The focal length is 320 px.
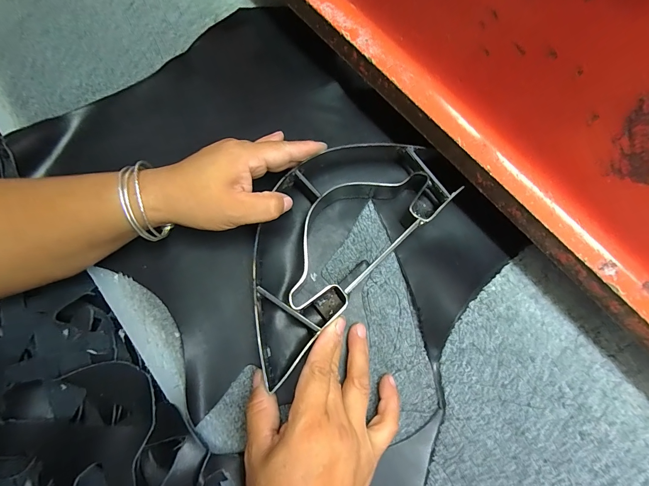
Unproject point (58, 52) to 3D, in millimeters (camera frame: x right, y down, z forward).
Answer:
(-293, -210, 351)

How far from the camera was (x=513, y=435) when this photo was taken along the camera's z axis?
0.259 m

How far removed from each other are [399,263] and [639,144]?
0.579ft

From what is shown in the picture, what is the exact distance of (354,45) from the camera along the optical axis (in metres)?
0.289

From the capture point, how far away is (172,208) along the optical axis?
245mm

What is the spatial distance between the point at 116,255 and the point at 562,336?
0.404m

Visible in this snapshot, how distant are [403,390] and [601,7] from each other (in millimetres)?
275

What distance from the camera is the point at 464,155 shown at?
263 millimetres

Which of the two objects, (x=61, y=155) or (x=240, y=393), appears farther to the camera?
(x=61, y=155)

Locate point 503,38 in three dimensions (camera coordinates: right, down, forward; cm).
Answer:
(11.6, -13.3, 20.7)

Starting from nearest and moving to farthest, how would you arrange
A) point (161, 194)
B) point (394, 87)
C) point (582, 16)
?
point (582, 16)
point (161, 194)
point (394, 87)

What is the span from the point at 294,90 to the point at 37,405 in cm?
37.8

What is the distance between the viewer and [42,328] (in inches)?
10.59

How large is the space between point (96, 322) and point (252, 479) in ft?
0.624

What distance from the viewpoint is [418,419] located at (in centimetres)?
26.0

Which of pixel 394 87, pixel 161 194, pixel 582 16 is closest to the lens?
pixel 582 16

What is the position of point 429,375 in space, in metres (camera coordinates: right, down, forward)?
(0.089, 0.112, 0.271)

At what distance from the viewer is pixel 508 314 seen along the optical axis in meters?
0.288

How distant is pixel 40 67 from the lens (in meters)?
0.343

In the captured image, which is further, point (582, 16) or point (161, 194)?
point (161, 194)

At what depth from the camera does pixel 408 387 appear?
0.883 ft

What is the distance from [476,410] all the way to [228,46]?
1.474 feet

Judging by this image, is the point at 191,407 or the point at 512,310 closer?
the point at 191,407
